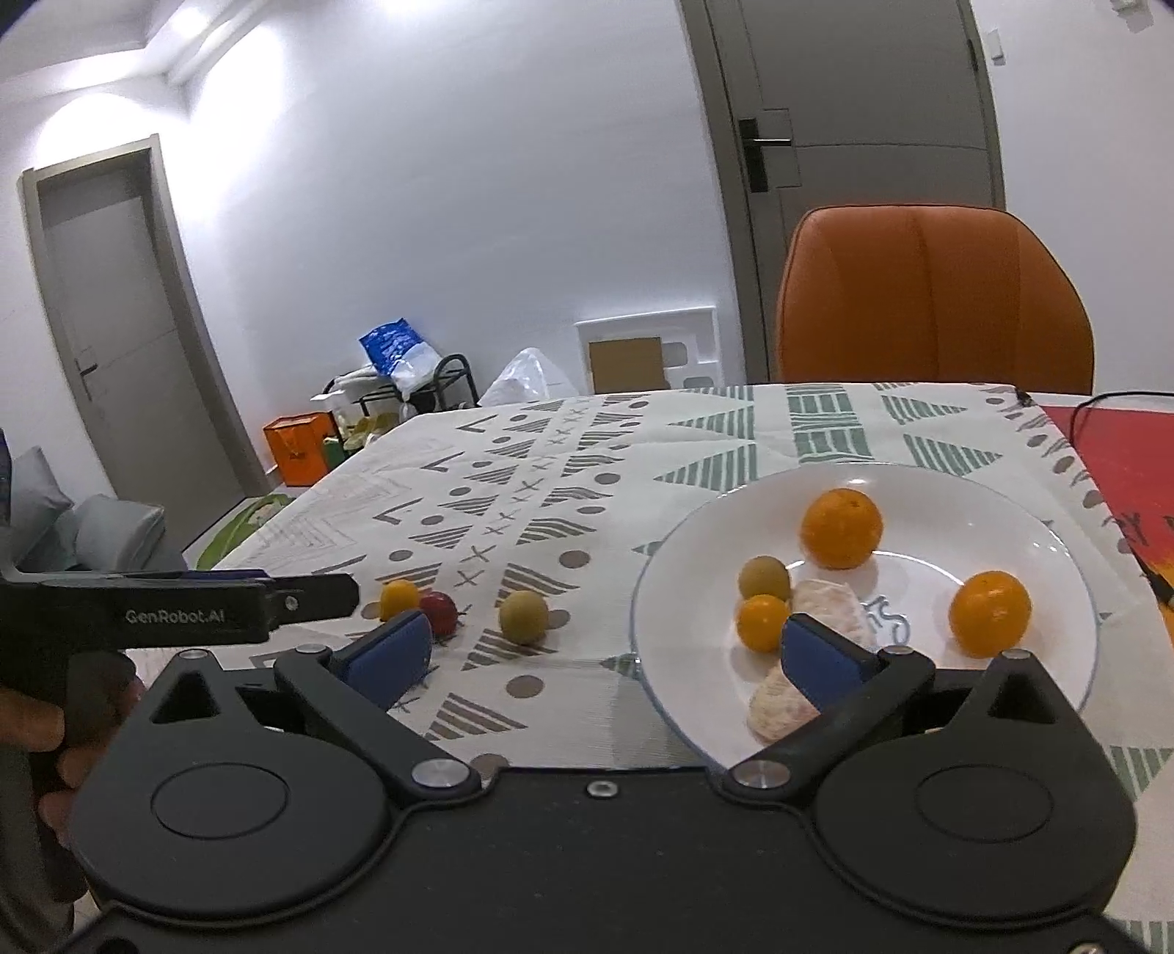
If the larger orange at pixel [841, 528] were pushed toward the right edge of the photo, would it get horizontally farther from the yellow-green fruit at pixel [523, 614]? yes
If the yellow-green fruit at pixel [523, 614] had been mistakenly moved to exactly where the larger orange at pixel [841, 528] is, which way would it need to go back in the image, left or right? left
